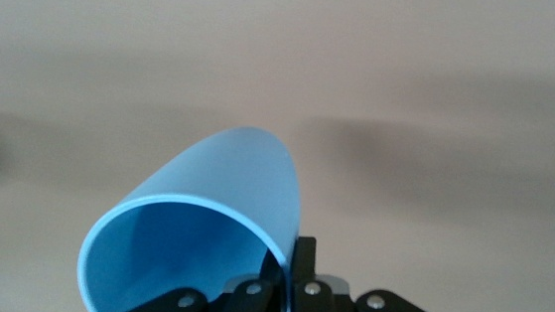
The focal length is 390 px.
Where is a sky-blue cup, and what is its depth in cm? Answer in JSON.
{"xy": [197, 228], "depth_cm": 18.4}
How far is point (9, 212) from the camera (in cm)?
43.1
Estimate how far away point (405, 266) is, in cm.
37.9
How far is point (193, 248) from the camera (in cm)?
17.6
